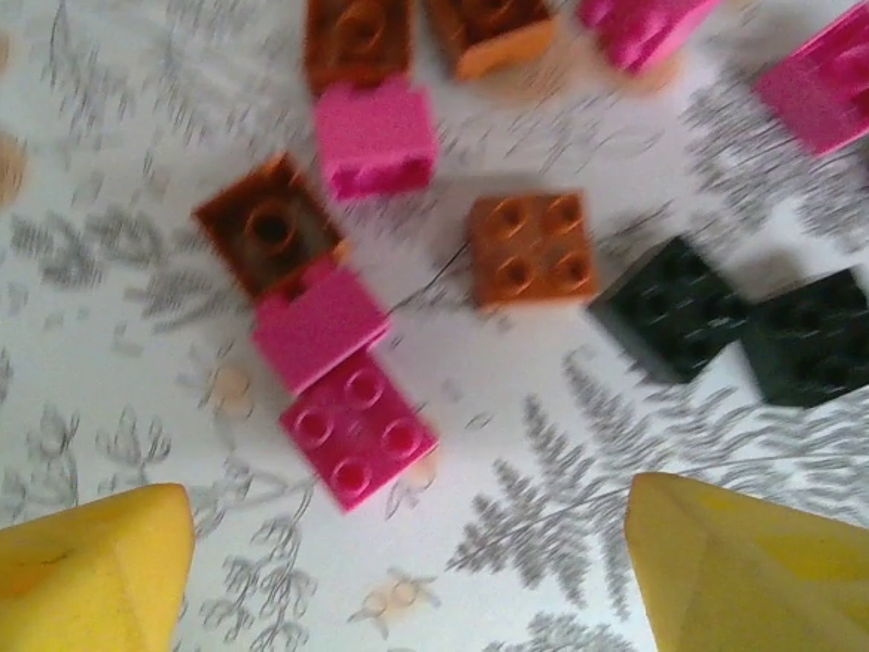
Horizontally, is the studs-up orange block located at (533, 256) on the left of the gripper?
nope
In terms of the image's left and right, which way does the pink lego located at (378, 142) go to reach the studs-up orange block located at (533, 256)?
right
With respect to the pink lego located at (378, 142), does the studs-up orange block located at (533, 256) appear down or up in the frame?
down
